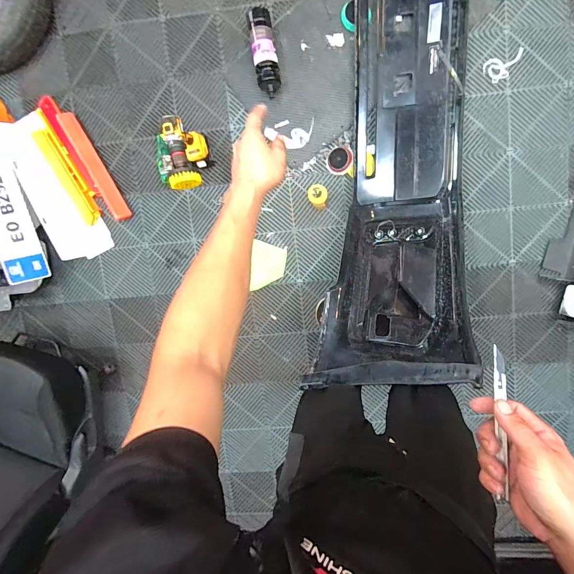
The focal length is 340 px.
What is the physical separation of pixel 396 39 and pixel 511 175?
0.605 m

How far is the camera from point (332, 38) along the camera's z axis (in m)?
1.127

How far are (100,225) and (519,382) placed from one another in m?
1.736

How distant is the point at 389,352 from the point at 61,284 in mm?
1257

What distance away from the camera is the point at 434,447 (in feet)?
2.392

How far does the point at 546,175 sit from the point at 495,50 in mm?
450

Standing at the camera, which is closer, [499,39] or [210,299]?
[210,299]

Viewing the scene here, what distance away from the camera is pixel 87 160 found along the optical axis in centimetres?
134.2

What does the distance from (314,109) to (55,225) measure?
41.22 inches

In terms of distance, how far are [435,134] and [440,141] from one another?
2.9 centimetres

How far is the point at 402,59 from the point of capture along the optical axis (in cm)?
110.3

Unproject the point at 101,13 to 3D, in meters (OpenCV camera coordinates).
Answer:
(-0.668, -1.003, 1.319)

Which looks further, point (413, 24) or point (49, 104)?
point (49, 104)

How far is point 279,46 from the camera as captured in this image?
1.181m

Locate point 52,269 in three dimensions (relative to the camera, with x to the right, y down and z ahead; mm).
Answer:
(-867, -63, 1363)

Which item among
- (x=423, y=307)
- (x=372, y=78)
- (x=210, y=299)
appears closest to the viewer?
(x=210, y=299)

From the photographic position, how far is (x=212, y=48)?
123.9 centimetres

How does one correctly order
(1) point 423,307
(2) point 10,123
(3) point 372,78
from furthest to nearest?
(2) point 10,123 > (3) point 372,78 > (1) point 423,307

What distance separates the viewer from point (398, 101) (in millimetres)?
1125

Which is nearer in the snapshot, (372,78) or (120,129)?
(372,78)

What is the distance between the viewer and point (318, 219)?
49.08 inches

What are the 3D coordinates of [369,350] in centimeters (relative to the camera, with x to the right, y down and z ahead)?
(26.0, 19.5, 99.9)

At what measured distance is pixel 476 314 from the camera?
1155 mm
